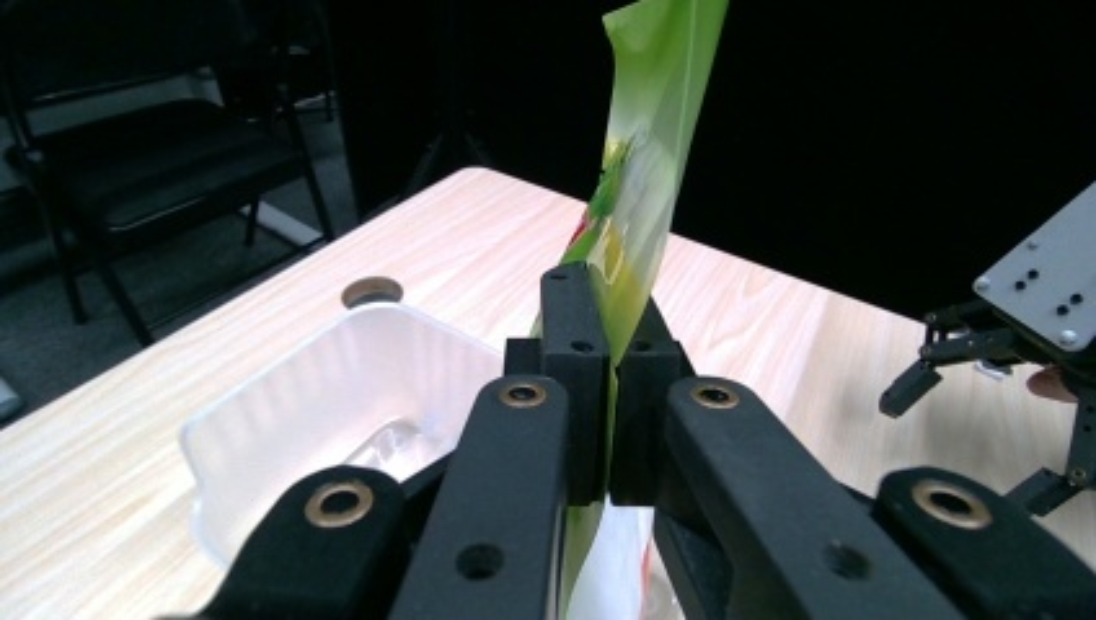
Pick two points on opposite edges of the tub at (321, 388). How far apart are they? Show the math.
Actual span ≈ 15.3 cm
Opposite edges: (195, 508), (471, 336)
Apparent span = √((471 − 195)² + (508 − 336)²) = 325 px
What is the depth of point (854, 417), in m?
0.401
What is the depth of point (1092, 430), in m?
0.280
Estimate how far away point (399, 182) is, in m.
1.699
